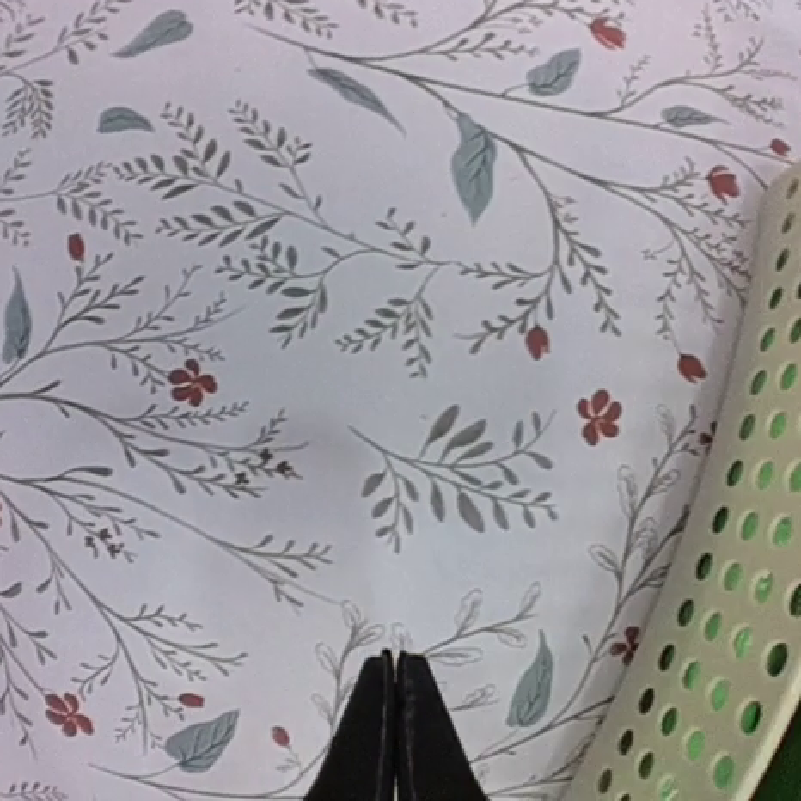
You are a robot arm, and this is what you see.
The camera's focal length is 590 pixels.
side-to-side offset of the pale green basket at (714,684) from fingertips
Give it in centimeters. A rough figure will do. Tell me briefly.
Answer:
About 8 centimetres right, I think.
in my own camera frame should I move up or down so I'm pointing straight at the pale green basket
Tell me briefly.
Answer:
The answer is down.
